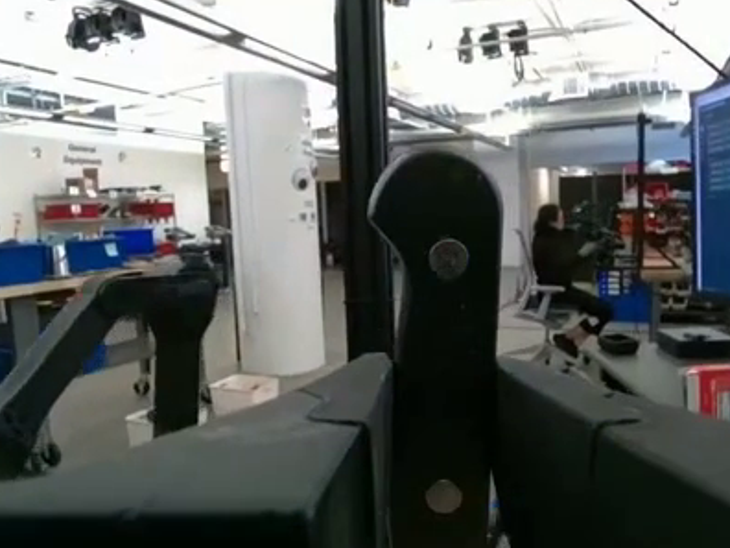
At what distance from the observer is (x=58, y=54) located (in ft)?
16.022

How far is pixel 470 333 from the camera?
9.9cm

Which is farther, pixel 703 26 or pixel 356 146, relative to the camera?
pixel 703 26

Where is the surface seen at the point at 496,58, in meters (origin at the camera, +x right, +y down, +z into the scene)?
(1.088, -1.779, 4.925)

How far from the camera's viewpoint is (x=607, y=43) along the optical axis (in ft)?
15.624

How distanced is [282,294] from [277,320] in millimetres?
198

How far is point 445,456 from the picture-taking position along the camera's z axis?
101mm

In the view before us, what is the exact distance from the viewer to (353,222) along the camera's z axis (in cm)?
50.9

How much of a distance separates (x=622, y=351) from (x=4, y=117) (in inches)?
207.44

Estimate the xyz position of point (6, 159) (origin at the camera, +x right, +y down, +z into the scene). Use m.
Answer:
(-2.954, -0.941, 4.963)

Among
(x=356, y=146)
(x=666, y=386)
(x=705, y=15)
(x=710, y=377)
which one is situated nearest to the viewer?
(x=356, y=146)

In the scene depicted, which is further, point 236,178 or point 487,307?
point 236,178

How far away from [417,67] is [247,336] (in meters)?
2.630

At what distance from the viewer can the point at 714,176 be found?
1135mm

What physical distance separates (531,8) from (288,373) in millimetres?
3400

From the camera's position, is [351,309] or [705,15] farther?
[705,15]

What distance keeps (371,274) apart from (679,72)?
513.5cm

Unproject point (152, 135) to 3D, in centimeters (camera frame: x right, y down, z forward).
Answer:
(-184.4, -119.7, 521.9)

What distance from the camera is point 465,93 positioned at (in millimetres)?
5038

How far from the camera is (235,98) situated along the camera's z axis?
4.341m

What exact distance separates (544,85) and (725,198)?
4135 millimetres

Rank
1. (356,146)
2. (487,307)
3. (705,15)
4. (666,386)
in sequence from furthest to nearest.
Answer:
(705,15) → (666,386) → (356,146) → (487,307)

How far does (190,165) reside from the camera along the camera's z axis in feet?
17.275
